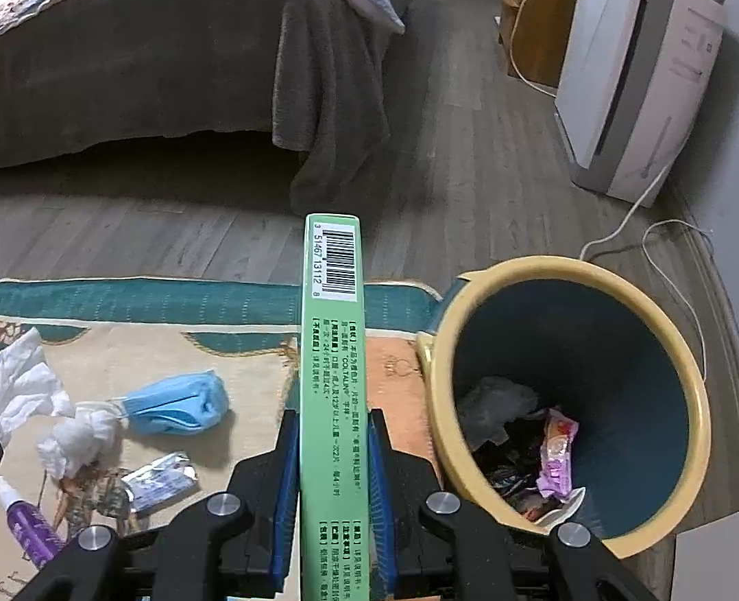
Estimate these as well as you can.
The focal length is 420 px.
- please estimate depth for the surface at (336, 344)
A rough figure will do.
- The camera is 0.12 m from the surface at (336, 344).
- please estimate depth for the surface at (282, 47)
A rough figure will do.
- The camera is 0.54 m from the surface at (282, 47).
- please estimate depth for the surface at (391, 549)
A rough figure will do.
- The camera is 0.07 m from the surface at (391, 549).
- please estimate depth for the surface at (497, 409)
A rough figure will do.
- The camera is 0.44 m from the surface at (497, 409).
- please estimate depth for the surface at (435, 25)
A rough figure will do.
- The camera is 1.67 m from the surface at (435, 25).
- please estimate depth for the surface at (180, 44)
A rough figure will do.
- The camera is 0.58 m from the surface at (180, 44).
